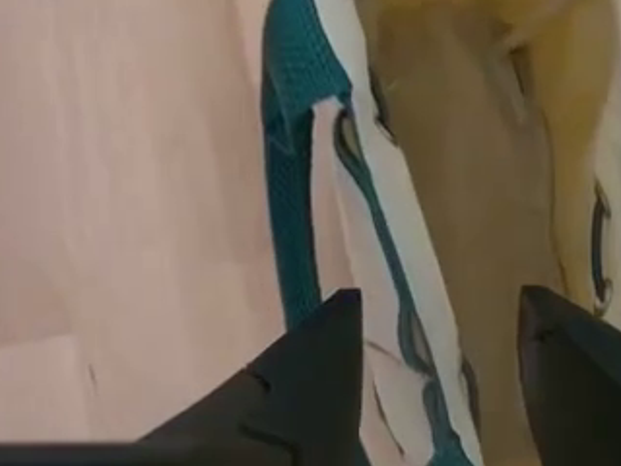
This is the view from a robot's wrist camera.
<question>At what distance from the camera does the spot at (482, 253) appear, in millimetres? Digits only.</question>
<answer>263</answer>
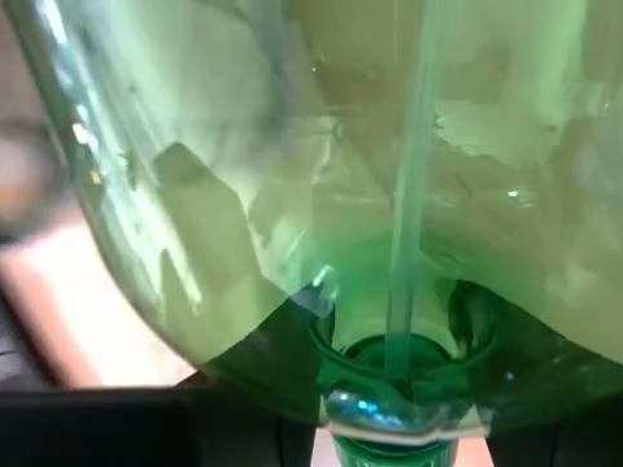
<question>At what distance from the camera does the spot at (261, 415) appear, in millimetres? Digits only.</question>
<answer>59</answer>
